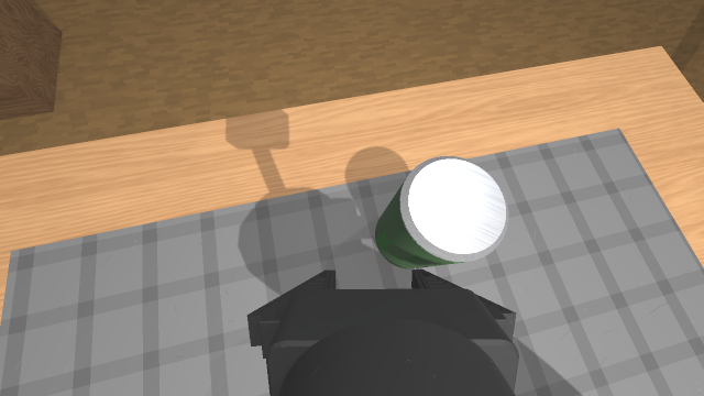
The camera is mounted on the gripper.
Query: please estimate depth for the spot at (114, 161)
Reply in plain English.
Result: Somewhere near 27.8 cm.
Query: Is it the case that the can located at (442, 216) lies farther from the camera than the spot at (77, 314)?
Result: No
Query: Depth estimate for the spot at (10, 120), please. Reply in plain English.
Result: About 121.7 cm from the camera.
